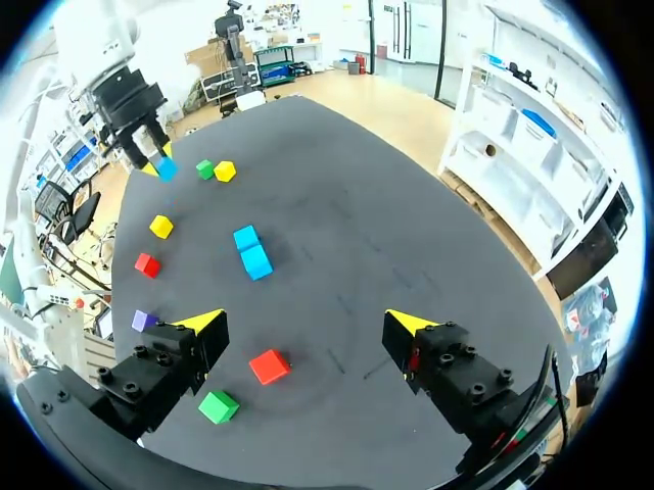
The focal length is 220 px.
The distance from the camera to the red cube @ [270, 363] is 192 mm.
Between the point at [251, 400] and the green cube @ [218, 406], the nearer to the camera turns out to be the green cube @ [218, 406].
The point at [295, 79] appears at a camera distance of 3267 mm.
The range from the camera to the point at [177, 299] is 269 mm.
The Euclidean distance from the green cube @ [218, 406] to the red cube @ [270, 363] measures 82 mm.
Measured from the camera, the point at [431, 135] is 1813 mm away.
